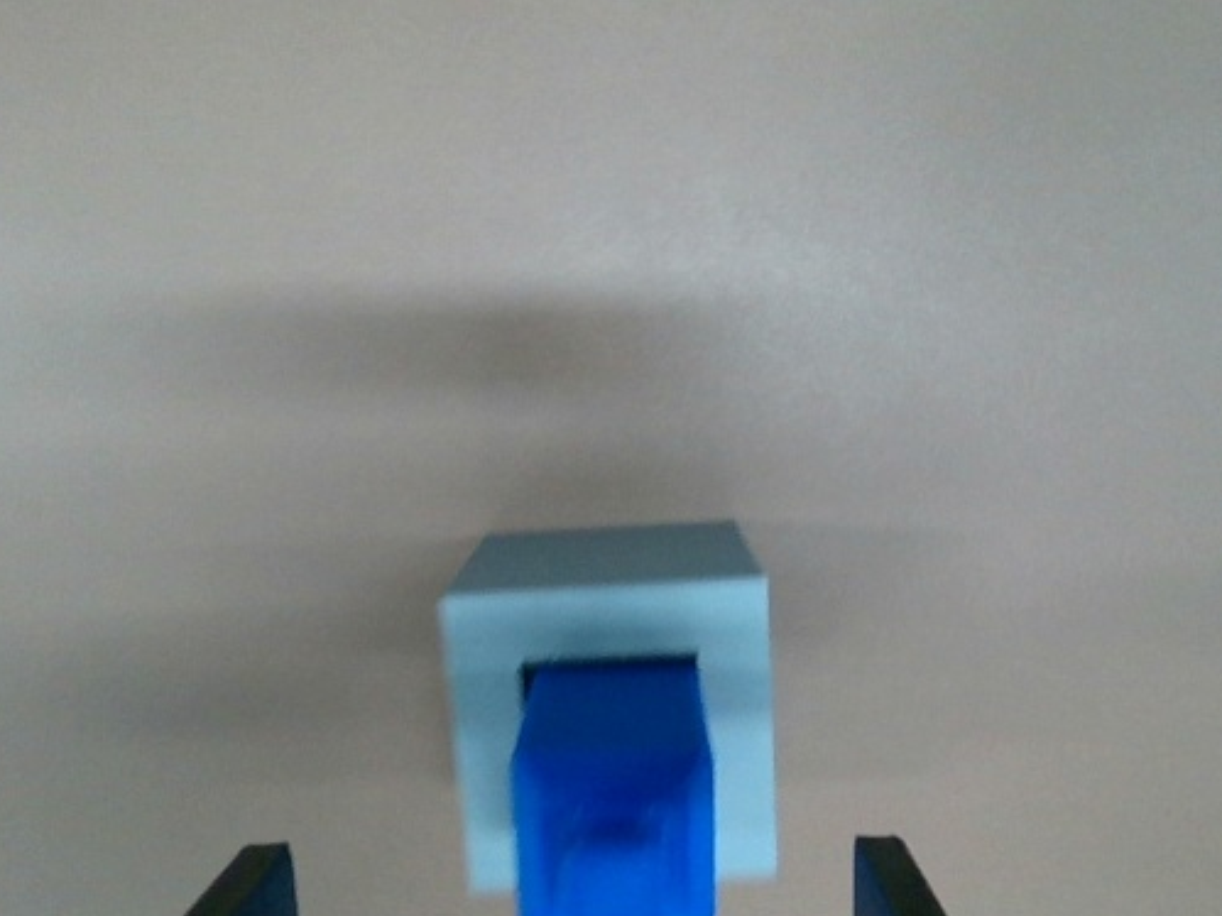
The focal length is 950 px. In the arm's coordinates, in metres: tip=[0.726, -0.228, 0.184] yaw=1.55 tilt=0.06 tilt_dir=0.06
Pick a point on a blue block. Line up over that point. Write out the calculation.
Blue block: at (613, 762)
Where the gripper would land: (607, 627)
Gap right in the image ≈ 0.002 m
Gap up in the image ≈ -0.015 m
Image right, in the arm's axes = (cos(yaw), sin(yaw)) = (cos(1.55), sin(1.55)) = (0.021, 1.000)
Image up, in the arm's axes = (-sin(yaw), cos(yaw)) = (-1.000, 0.021)
Move = gap right * image right + gap up * image up = 0.002 * (0.021, 1.000) + (-0.015) * (-1.000, 0.021) = (0.015, 0.002) m
Goal = tip + move = (0.726, -0.228) + (0.015, 0.002) = (0.741, -0.226) m
Length of the move = sqrt(0.015^2 + 0.002^2) = 0.015 m
Lined up to begin with (within 0.02 m)? 0.015 < 0.02, so yes
